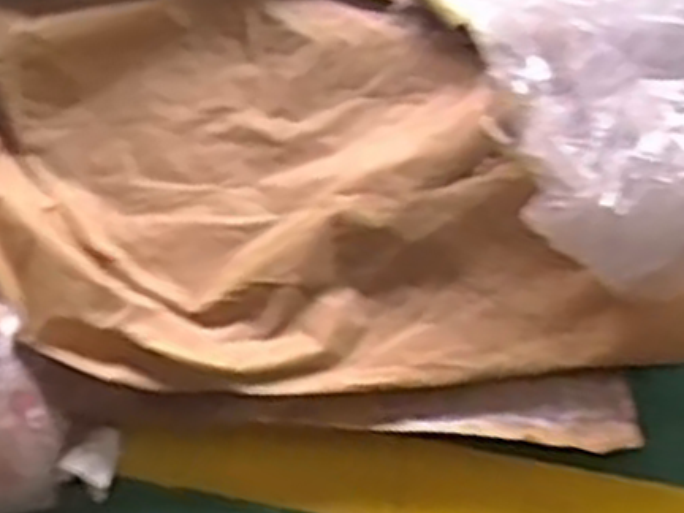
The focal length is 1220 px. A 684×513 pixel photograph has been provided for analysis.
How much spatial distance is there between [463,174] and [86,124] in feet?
1.857

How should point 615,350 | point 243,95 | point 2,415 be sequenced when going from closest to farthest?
1. point 2,415
2. point 615,350
3. point 243,95

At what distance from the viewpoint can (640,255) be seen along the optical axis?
1.609 m

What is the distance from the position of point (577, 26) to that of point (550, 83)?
11.4 cm

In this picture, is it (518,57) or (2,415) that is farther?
(518,57)

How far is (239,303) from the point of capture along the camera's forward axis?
167.3cm

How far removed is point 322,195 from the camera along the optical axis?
69.27 inches

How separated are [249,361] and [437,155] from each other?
0.419 metres

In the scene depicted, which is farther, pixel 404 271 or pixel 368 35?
pixel 368 35

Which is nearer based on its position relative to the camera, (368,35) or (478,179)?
(478,179)

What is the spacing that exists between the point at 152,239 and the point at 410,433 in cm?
45.9

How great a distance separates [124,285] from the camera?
164.7 centimetres

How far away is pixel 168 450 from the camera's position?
1.555m

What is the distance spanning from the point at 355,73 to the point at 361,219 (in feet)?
0.948

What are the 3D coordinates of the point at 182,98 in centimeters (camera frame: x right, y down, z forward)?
(-24.3, -24.2, 186.8)

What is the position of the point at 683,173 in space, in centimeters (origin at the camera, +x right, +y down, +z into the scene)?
(45.3, -11.0, 159.7)

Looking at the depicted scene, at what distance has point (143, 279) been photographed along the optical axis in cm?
167.6

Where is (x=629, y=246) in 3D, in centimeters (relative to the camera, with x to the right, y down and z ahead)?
(38.2, -1.4, 160.6)

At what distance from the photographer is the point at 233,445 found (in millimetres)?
1566

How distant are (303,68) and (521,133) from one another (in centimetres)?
37.4

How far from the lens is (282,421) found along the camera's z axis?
1586 millimetres

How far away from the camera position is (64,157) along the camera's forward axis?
181.9 cm

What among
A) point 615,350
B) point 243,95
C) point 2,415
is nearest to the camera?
point 2,415
